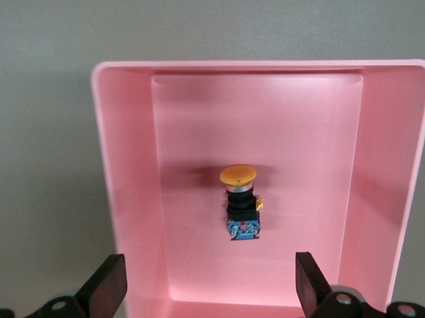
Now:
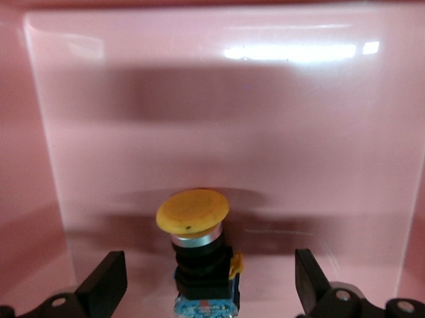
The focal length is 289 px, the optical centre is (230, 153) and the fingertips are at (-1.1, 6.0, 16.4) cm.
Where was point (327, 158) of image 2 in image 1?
[306, 148]
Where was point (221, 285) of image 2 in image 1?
[252, 213]
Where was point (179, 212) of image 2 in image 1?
[233, 174]
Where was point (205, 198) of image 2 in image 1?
[244, 168]
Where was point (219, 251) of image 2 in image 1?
[251, 196]
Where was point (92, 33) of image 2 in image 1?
[185, 82]
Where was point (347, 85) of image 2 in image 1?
[314, 112]
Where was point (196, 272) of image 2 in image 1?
[239, 206]
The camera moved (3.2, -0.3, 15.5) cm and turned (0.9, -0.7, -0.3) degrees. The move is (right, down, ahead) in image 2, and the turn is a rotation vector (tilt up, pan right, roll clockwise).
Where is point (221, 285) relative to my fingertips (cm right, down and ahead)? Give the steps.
In image 1: (252, 213)
Lens distortion: small
Corrected for the turn = (252, 213) rotated by (-0.9, 0.7, 0.3) degrees = (255, 218)
Disparity in y = 218 - 285 = -67 px
Pixels from centre = 218 - 153 = 65 px
Depth = (focal length * move down - pixels from centre * move ahead) / disparity = (289 * (-0.3) - 65 * 15.5) / (-67) = (-86.7 - 1007.5) / (-67) = -1094.2 / (-67) = 16.3 cm
Right of the camera = (x - centre x) * depth / focal length = (221 - 230) * 16.3 / 289 = -0.5 cm
Down from the camera = (y - centre y) * depth / focal length = (285 - 153) * 16.3 / 289 = 7.4 cm
Offset = (right, down, depth) - fingertips = (-0.5, 7.4, 16.3) - (-1.1, 6.0, 16.4) = (0.6, 1.4, -0.1) cm
Would closing now pinch that exact spot? maybe
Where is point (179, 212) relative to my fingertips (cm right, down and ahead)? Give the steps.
In image 1: (233, 174)
Lens distortion: small
Corrected for the turn = (233, 174) rotated by (-0.9, 0.7, 0.3) degrees = (236, 179)
Disparity in x = 236 - 179 = 57 px
Pixels from centre = 236 - 230 = 6 px
Depth = (focal length * move right - pixels from centre * move ahead) / disparity = (289 * 3.2 - 6 * 15.5) / 57 = (924.8 - 93) / 57 = 831.8 / 57 = 14.6 cm
Right of the camera = (x - centre x) * depth / focal length = (179 - 230) * 14.6 / 289 = -2.6 cm
Down from the camera = (y - centre y) * depth / focal length = (212 - 153) * 14.6 / 289 = 3.0 cm
Offset = (right, down, depth) - fingertips = (-2.6, 3.0, 14.6) - (-1.1, 6.0, 16.4) = (-1.5, -3.0, -1.8) cm
Would closing now pinch that exact spot? no
